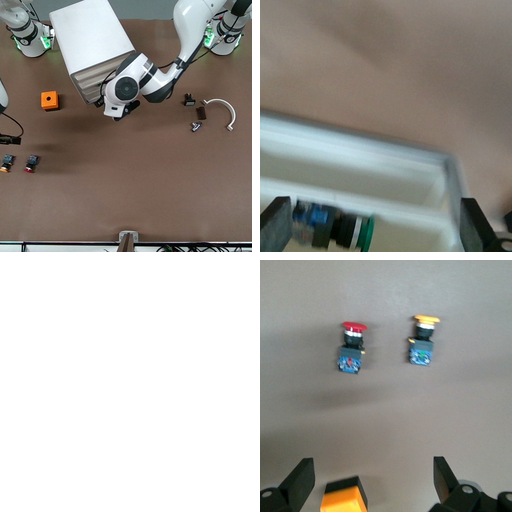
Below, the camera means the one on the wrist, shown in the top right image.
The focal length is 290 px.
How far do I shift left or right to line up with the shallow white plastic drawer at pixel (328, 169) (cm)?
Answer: Left 6.7cm.
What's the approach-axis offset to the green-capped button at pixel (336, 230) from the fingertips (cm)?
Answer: About 9.3cm.
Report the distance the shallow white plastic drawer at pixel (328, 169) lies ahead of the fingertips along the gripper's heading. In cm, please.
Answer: About 17.6cm.
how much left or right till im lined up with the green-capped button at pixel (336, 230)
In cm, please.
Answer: Left 4.3cm.
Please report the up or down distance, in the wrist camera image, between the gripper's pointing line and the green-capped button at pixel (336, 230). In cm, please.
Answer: Down 6.0cm.
